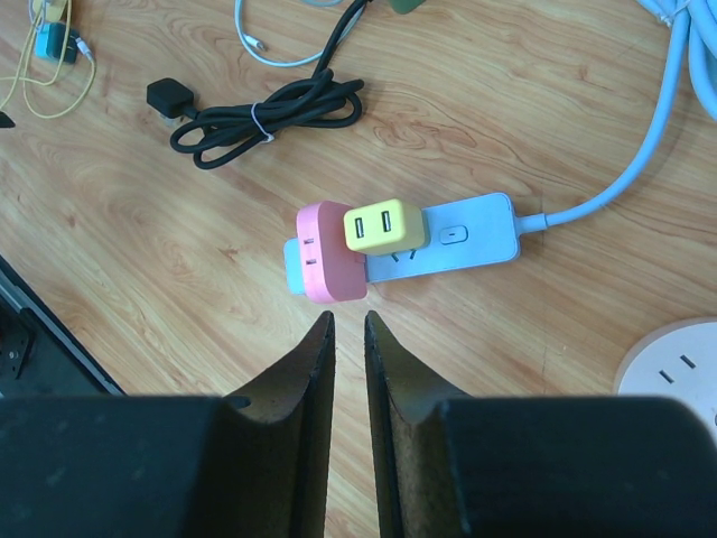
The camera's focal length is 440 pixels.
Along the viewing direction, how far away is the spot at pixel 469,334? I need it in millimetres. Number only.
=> 302
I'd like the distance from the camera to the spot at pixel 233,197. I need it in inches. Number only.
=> 16.0
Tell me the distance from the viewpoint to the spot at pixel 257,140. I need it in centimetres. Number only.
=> 36.8
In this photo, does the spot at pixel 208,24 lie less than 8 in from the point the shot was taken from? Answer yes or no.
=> no
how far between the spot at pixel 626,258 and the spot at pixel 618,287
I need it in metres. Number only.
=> 0.018
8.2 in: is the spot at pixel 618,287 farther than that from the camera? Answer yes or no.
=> yes
